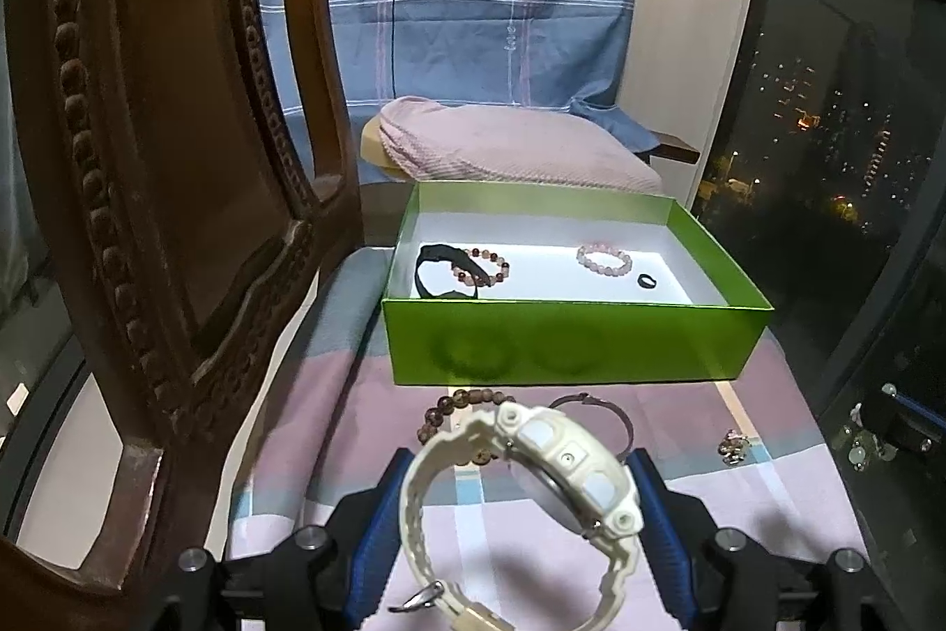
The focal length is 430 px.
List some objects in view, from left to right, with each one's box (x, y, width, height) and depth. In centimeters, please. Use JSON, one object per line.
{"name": "pink pillow", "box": [379, 96, 283, 98], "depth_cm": 46.8}
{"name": "green box", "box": [383, 181, 389, 205], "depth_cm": 26.6}
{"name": "dark bangle bracelet", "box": [414, 244, 75, 55], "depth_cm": 31.4}
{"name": "brown bead bracelet", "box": [417, 388, 98, 78], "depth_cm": 27.6}
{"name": "silver brooch", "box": [717, 429, 32, 37], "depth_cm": 27.1}

